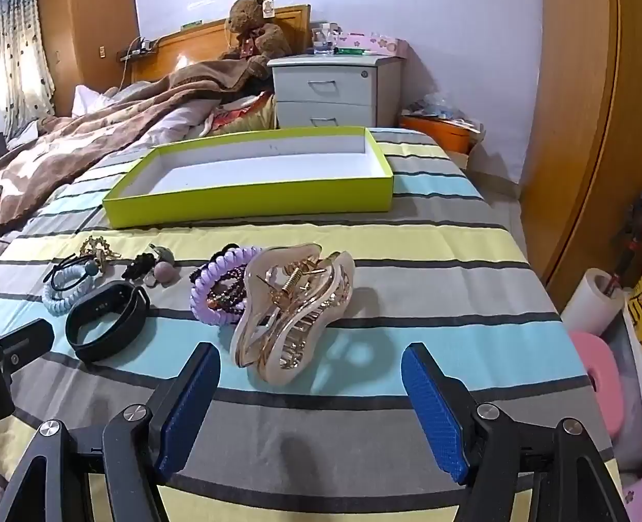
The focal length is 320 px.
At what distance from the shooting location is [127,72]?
5.499ft

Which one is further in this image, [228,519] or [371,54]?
[371,54]

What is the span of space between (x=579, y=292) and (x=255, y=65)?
1284 millimetres

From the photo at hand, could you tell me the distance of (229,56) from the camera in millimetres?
1141

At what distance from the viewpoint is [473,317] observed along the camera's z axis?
0.587 feet

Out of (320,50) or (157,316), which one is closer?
(157,316)

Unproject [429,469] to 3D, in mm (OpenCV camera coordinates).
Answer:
(49, 92, 113)

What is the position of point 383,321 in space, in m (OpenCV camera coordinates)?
(0.036, 0.035, 0.181)

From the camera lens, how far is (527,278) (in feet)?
0.66

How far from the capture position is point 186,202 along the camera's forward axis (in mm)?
259

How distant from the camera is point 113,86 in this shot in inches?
64.69

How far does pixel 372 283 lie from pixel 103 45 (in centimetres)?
247.9

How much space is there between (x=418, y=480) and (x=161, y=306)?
184mm

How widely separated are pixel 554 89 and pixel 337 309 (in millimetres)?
1095

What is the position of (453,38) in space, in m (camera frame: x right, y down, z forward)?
(0.580, -0.957, 1.030)

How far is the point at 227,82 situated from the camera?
3.516ft

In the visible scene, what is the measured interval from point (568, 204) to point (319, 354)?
74.7 centimetres

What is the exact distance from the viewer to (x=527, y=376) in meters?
0.14

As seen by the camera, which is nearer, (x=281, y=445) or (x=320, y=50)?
(x=281, y=445)

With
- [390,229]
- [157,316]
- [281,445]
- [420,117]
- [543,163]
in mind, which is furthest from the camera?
[420,117]

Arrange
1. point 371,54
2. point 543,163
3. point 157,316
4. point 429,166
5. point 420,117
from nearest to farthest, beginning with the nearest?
point 157,316
point 429,166
point 543,163
point 371,54
point 420,117

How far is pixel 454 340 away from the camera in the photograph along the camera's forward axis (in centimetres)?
16.7

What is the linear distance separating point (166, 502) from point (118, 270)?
189mm
